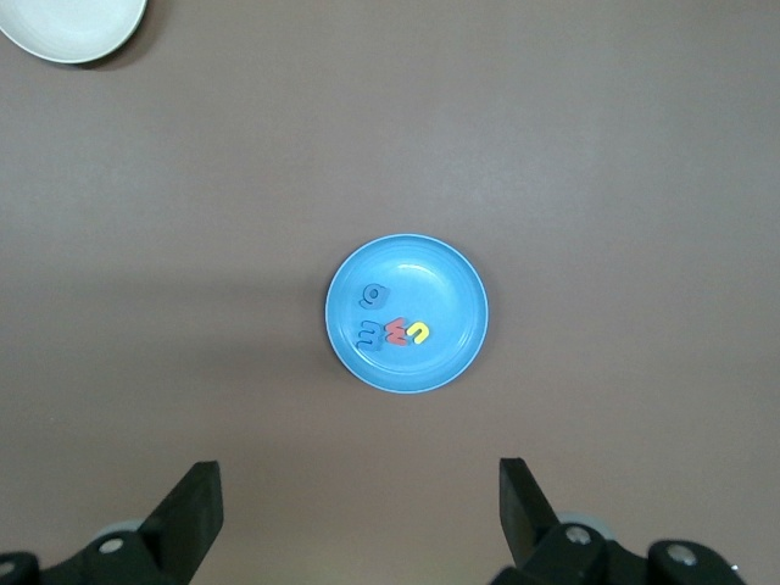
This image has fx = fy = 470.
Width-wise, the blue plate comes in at 19.7 cm.
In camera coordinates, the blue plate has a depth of 58.6 cm.
